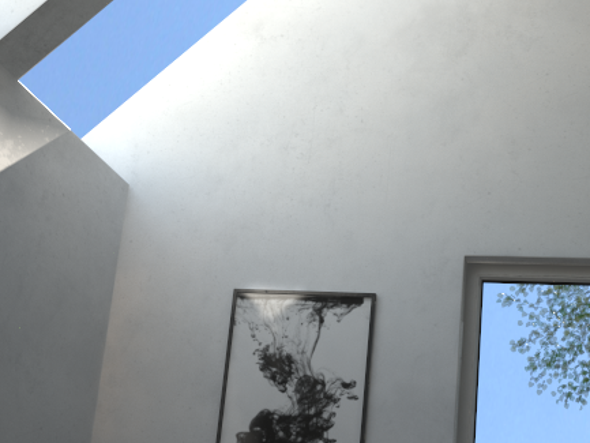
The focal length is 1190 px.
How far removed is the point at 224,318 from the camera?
3867 millimetres

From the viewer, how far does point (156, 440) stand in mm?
3785

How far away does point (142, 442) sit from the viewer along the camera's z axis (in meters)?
3.80

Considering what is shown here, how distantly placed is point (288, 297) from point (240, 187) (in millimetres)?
436

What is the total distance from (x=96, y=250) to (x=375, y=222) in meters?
0.92

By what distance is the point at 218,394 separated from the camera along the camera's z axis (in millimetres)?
3784

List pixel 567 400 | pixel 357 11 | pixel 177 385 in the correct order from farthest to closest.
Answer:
pixel 357 11 > pixel 177 385 > pixel 567 400

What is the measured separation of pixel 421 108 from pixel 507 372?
35.5 inches

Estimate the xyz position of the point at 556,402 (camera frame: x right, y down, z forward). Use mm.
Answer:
(771, 542, 3596)

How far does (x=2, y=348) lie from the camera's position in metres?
3.30

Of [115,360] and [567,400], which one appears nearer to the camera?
[567,400]

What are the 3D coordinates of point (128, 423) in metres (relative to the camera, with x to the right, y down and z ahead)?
(-0.55, 0.65, 3.83)

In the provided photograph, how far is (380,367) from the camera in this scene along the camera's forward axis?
3.68m

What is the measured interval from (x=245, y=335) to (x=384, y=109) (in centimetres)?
88

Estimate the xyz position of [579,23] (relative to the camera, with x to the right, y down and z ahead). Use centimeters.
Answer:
(91, -63, 389)

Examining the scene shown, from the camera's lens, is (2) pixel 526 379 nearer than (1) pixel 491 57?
Yes

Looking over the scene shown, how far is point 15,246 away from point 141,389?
739 mm

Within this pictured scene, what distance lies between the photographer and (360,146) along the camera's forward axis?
3.95 metres

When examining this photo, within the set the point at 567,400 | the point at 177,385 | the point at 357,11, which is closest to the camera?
the point at 567,400

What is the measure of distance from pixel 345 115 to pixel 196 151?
530 mm

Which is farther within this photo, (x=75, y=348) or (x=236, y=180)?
(x=236, y=180)

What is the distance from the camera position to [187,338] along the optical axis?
12.7ft

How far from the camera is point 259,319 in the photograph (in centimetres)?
383
